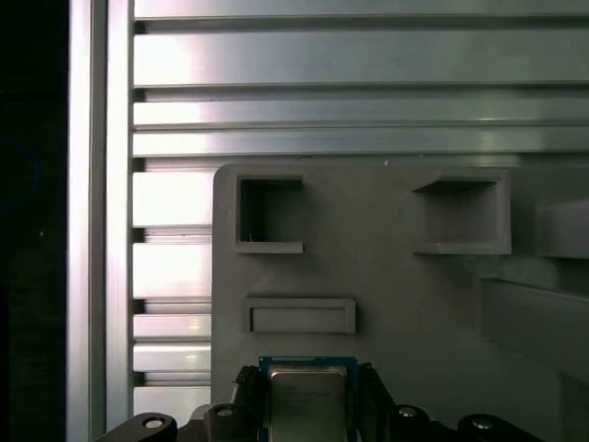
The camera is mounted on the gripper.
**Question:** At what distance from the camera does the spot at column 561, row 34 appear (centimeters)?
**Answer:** Roughly 23.4 cm from the viewpoint.

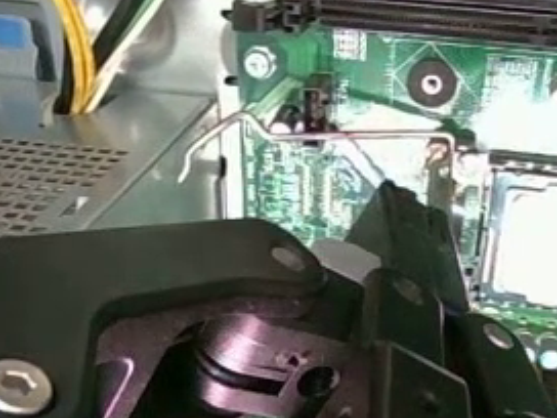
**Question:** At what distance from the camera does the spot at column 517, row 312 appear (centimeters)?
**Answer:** Roughly 22.0 cm from the viewpoint.

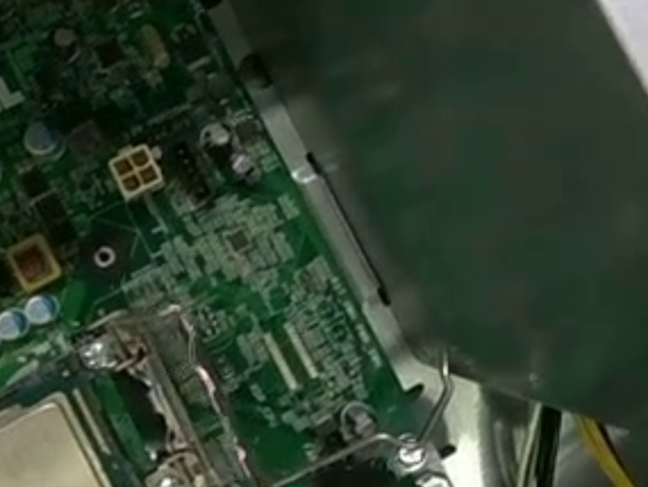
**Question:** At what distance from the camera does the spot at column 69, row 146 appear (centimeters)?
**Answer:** Roughly 21.4 cm from the viewpoint.

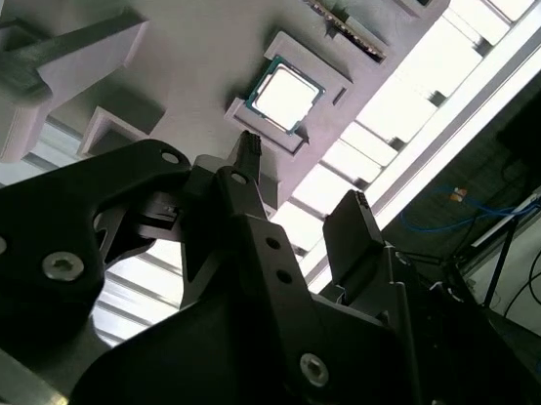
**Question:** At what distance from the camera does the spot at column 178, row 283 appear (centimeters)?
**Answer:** Roughly 35.7 cm from the viewpoint.

